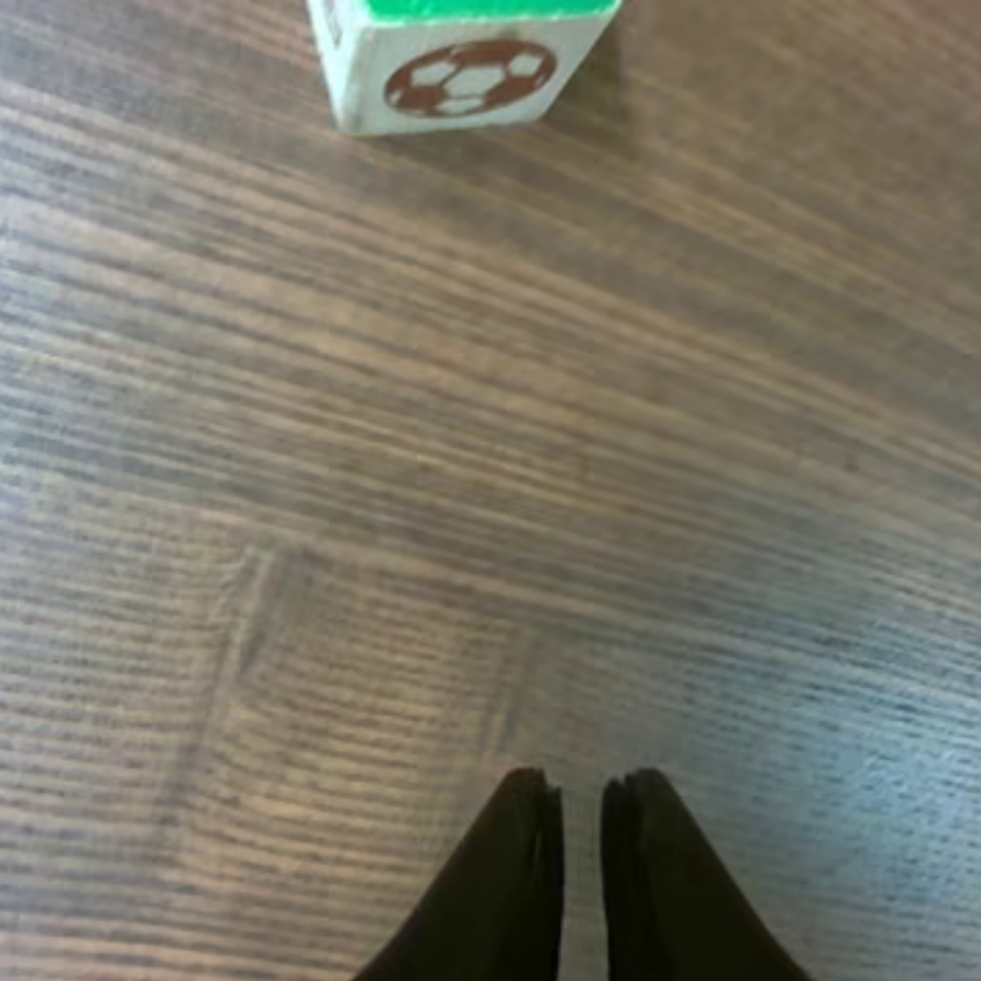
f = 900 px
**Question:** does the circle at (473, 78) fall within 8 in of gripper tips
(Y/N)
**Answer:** Y.

